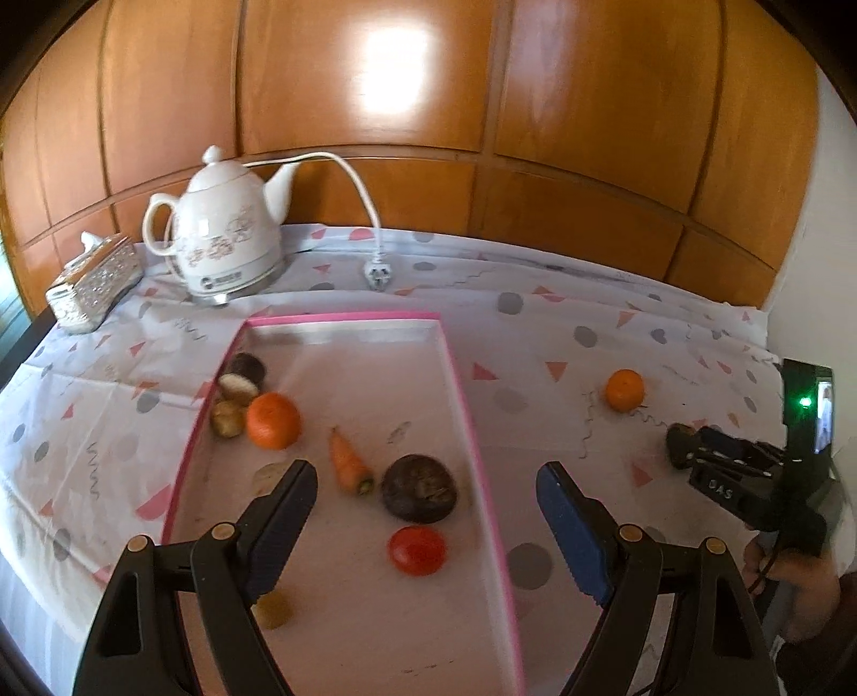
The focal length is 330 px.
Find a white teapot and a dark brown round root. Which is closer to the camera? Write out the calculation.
White teapot: at (227, 218), depth ≈ 28.7 cm
Dark brown round root: at (418, 489), depth ≈ 17.0 cm
Comparison: 17.0 < 28.7
Closer: dark brown round root
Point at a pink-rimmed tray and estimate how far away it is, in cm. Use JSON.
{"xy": [367, 629], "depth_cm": 12.9}
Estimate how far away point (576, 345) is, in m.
0.33
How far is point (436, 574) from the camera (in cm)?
15.6
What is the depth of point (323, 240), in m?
0.43
